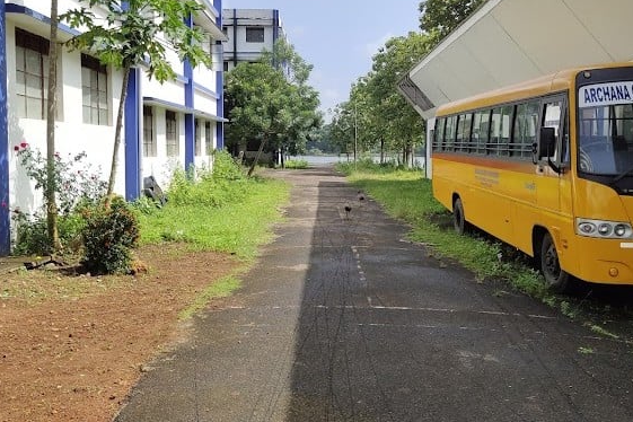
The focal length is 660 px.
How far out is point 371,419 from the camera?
4034mm

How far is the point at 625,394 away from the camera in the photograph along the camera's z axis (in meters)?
4.38

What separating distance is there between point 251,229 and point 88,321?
21.7 feet

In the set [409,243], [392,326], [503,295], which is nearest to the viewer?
[392,326]

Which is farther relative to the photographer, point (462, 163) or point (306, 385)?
point (462, 163)

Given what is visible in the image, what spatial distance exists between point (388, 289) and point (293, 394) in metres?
3.44

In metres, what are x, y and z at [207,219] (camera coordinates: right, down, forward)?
(-2.22, 0.17, 13.52)

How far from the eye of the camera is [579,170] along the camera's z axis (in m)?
6.43

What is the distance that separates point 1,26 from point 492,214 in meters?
7.25

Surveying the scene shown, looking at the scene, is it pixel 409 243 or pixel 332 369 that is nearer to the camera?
pixel 332 369

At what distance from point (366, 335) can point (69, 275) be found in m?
4.13

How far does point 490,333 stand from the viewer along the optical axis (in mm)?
5862

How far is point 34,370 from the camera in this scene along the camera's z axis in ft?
16.1

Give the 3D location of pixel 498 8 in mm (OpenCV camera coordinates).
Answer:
(4094, -4563, 14550)

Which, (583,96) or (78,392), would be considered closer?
(78,392)

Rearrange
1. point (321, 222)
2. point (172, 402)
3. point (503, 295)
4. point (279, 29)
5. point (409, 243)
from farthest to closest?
point (279, 29) > point (321, 222) > point (409, 243) > point (503, 295) > point (172, 402)

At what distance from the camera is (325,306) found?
687 cm

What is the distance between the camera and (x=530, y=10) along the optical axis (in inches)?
519

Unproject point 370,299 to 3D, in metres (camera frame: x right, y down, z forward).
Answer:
(0.60, 0.97, 7.21)

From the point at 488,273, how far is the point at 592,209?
256cm

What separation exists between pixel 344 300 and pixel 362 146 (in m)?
57.1

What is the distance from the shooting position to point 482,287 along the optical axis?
7.86m

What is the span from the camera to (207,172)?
22148 millimetres
